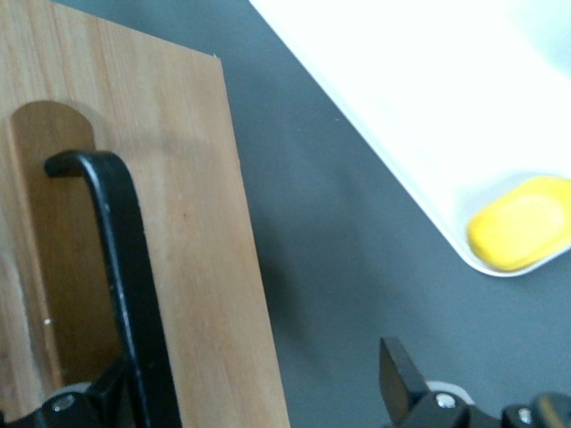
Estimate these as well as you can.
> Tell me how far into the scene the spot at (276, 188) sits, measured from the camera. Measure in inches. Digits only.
16.8
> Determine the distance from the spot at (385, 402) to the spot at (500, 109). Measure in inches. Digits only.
10.2
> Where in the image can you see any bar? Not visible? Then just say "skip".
(134, 291)
